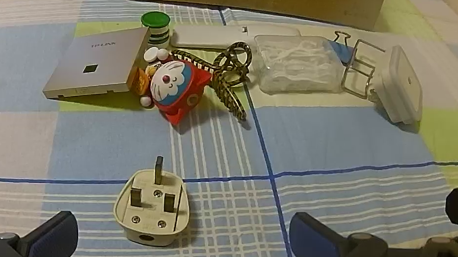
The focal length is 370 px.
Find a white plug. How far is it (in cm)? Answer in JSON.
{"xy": [152, 208], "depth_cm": 23.4}
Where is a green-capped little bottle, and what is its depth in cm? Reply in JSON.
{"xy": [156, 26], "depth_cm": 35.7}
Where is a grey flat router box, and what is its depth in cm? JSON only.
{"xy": [98, 61], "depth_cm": 32.6}
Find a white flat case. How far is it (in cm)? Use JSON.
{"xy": [214, 36], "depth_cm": 38.5}
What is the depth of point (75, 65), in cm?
32.9
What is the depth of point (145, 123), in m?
0.31
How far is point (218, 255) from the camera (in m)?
0.23
